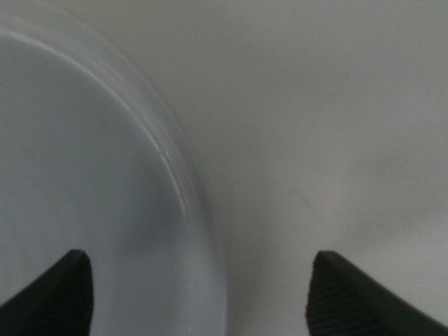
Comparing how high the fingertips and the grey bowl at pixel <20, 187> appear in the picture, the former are lower.
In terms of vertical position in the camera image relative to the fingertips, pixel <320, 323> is further down.
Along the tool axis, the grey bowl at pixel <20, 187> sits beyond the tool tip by 3 centimeters.
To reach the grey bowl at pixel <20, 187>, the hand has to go left.
